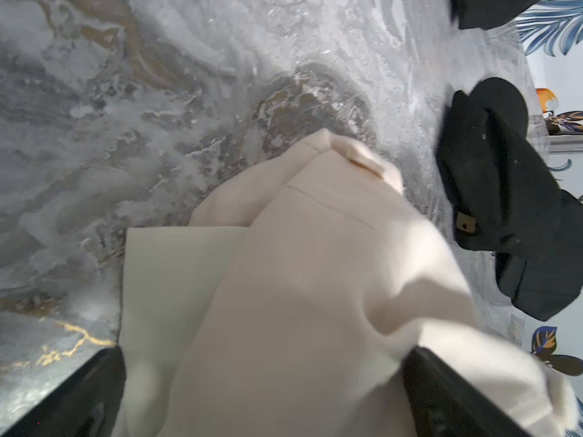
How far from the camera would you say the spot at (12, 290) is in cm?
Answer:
9.7
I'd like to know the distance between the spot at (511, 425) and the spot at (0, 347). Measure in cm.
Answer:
14.7
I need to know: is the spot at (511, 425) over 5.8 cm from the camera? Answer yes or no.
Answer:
Yes
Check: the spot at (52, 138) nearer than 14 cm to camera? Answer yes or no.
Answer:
Yes
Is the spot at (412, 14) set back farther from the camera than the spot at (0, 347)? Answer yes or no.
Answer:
Yes
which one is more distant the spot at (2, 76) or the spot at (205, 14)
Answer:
spot at (205, 14)
